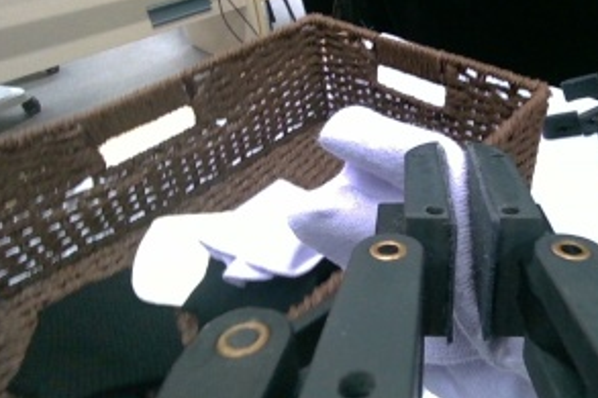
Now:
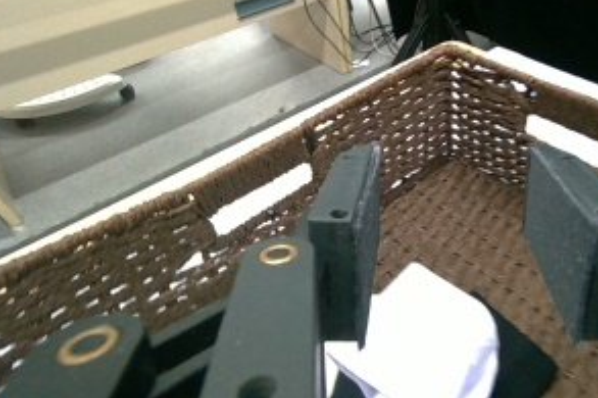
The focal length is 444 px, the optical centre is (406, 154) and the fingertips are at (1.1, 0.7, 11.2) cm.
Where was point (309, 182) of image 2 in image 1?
[193, 126]
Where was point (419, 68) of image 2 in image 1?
[287, 33]
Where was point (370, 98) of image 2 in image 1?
[243, 56]
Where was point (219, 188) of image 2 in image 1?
[105, 121]
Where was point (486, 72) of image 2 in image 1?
[343, 35]
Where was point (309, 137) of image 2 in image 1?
[188, 84]
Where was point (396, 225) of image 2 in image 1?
[275, 166]
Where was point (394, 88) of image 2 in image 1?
[266, 49]
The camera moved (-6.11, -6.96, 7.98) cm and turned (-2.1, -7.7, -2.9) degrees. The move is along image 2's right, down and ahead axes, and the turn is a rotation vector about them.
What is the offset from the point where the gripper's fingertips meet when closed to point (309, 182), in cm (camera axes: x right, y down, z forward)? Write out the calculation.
Match in image 1: (193, 126)
Lens distortion: small
Corrected for the turn = (193, 126) rotated by (2.1, 7.7, 2.9) degrees = (264, 103)
Parallax in y = 103 - 182 = -79 px
Pixels from centre = 103 - 154 = -51 px
Depth = (focal length * move down - pixels from centre * move ahead) / parallax = (444 * (-6.96) - (-51) * 7.98) / (-79) = (-3090.24 - (-406.98)) / (-79) = -2683.26 / (-79) = 34.0 cm
Right of the camera = (x - centre x) * depth / focal length = (309 - 406) * 34.0 / 444 = -7.4 cm
Down from the camera = (y - centre y) * depth / focal length = (182 - 154) * 34.0 / 444 = 2.1 cm
Offset = (right, down, depth) - fingertips = (-7.4, 2.1, 34.0) - (1.1, 0.7, 11.2) = (-8.5, 1.4, 22.8) cm
Between the fingers? no
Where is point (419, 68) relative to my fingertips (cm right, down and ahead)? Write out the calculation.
Match in image 1: (287, 33)
Lens distortion: small
Corrected for the turn = (287, 33) rotated by (2.1, 7.7, 2.9) degrees = (355, 14)
Parallax in x = 355 - 419 = -64 px
Pixels from centre = 355 - 406 = -51 px
Depth = (focal length * move right - pixels from centre * move ahead) / parallax = (444 * (-6.11) - (-51) * 7.98) / (-64) = (-2712.84 - (-406.98)) / (-64) = -2305.86 / (-64) = 36.0 cm
Right of the camera = (x - centre x) * depth / focal length = (419 - 406) * 36.0 / 444 = 1.1 cm
Down from the camera = (y - centre y) * depth / focal length = (68 - 154) * 36.0 / 444 = -7.0 cm
Offset = (right, down, depth) - fingertips = (1.1, -7.0, 36.0) - (1.1, 0.7, 11.2) = (0.0, -7.7, 24.8) cm
Between the fingers? no
